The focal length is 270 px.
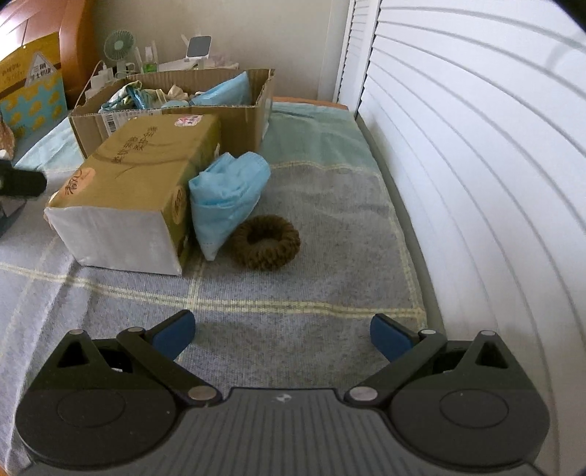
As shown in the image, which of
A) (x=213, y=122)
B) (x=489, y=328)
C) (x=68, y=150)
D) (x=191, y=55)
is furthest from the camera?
(x=191, y=55)

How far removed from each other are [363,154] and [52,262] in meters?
0.331

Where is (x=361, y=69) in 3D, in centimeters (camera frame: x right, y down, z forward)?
(13.3, -31.0, 37.7)

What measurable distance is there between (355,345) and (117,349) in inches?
4.86

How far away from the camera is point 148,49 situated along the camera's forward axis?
554 millimetres

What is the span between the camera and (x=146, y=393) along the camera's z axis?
0.052 m

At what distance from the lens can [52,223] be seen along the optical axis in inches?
5.27

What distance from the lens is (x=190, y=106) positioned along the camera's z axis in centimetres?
20.8

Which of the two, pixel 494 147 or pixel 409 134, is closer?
pixel 494 147

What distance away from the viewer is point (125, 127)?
19.1 cm

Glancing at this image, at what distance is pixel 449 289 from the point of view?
0.550ft

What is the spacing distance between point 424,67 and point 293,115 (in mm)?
199

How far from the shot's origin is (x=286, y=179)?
236mm

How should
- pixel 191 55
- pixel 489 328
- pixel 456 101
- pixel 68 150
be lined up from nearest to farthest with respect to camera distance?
pixel 489 328 → pixel 456 101 → pixel 68 150 → pixel 191 55

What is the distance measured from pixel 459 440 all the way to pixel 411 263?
174 millimetres

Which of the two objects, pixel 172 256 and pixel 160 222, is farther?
pixel 172 256

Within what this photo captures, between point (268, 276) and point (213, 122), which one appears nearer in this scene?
point (268, 276)

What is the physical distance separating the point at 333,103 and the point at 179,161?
347mm

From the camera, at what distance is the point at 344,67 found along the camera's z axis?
70.4 cm

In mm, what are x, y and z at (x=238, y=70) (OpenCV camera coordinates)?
(-57, -232, 290)

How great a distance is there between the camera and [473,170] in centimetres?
14.4

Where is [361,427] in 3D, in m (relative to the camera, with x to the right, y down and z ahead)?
(0.016, 0.036, 0.045)

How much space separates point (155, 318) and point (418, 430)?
15.2cm
